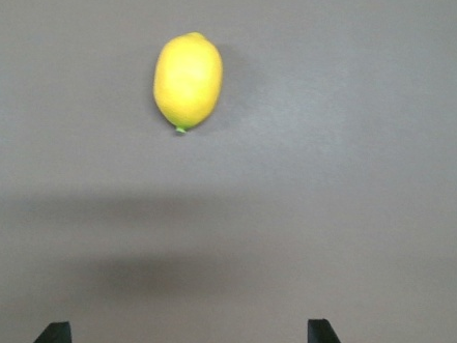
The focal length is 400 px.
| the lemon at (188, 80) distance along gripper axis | 0.201 meters |
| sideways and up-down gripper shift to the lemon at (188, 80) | 0.012 meters left / 0.124 meters up |
